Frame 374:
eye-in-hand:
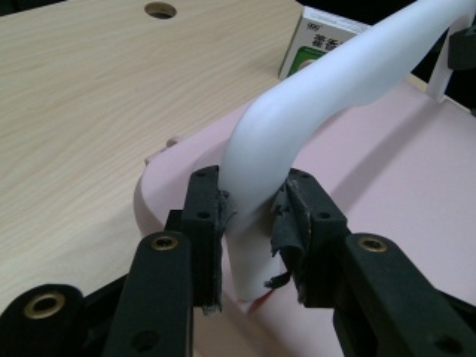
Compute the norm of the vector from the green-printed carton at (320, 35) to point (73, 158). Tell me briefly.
Approximately 32 cm.
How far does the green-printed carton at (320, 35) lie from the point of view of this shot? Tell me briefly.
Estimated at 40 cm.
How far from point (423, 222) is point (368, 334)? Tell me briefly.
Approximately 12 cm.
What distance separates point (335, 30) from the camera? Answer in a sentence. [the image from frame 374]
I'd say 39 cm.
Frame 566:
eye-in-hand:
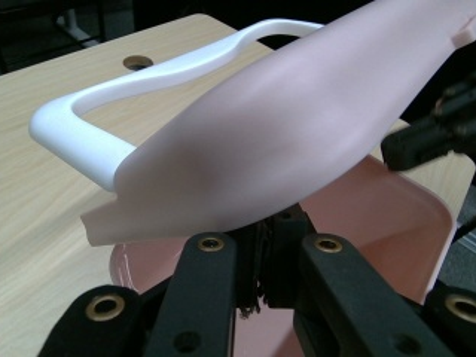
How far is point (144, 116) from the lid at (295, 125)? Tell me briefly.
Approximately 41 cm.
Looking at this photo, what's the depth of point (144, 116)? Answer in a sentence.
The depth is 45 cm.
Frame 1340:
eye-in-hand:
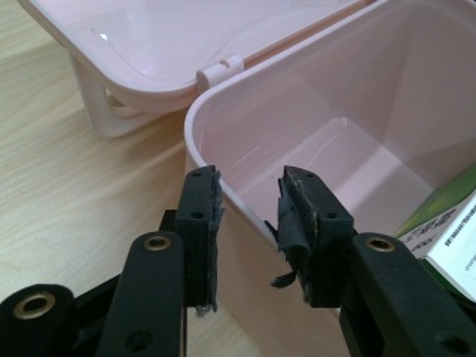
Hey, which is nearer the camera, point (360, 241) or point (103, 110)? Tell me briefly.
Closer: point (360, 241)
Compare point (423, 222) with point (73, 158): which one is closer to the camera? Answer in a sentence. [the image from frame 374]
The nearer one is point (423, 222).
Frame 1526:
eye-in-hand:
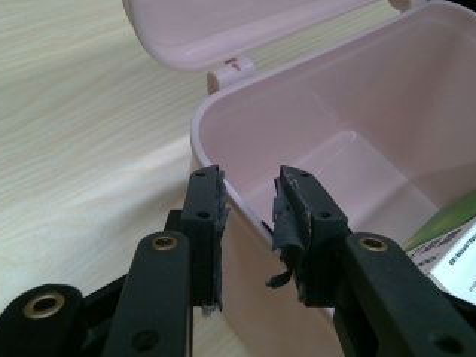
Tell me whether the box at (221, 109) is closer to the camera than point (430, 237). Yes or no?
Yes
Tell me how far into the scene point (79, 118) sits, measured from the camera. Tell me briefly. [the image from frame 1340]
Somewhere near 26 cm.
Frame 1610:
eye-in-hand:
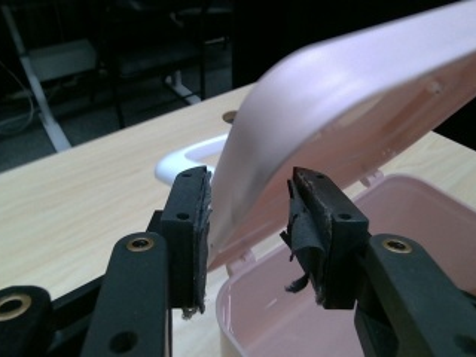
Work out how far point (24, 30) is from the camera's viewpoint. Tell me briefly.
Roughly 149 cm from the viewpoint.
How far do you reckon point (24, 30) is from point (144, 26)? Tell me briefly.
Looks like 72 cm.
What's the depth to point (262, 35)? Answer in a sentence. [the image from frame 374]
Point (262, 35) sits about 52 cm away.
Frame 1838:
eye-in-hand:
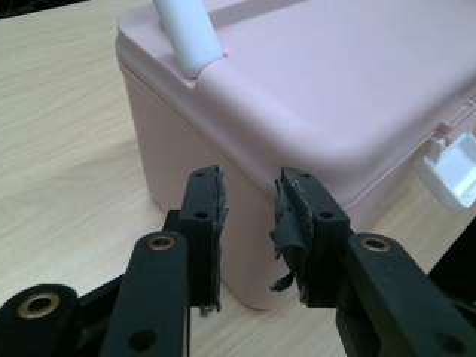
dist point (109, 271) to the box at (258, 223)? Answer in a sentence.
It comes to 14 cm.
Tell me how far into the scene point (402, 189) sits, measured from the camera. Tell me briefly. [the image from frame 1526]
Around 28 cm.
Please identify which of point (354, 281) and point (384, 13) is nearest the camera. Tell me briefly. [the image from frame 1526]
Point (354, 281), I think.
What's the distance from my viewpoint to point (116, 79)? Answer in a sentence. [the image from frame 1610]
I'd estimate 123 cm.
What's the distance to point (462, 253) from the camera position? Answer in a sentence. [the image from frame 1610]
I'd estimate 28 cm.
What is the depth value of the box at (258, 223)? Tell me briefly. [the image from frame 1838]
14 cm from the camera.
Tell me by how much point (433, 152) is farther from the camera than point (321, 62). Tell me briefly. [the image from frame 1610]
Close to 43 cm.
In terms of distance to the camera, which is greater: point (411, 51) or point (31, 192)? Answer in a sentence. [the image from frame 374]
Point (31, 192) is more distant.
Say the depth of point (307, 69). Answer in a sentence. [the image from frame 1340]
I'd say 18 cm.
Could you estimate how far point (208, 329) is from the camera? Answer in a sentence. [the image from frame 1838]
Point (208, 329) sits about 21 cm away.
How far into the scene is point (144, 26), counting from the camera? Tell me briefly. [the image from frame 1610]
Roughly 124 cm from the viewpoint.
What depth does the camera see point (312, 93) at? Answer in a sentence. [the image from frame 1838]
It's about 13 cm away.
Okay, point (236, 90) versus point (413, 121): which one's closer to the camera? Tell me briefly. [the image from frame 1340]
Closer: point (236, 90)
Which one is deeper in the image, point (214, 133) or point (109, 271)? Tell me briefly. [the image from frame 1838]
point (109, 271)
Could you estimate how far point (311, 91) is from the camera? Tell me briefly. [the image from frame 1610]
Roughly 10 cm from the viewpoint.
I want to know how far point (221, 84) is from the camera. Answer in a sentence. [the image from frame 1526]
Its depth is about 11 cm.
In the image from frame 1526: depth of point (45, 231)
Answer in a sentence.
Its depth is about 21 cm.
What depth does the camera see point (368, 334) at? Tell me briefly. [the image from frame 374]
Close to 7 cm.
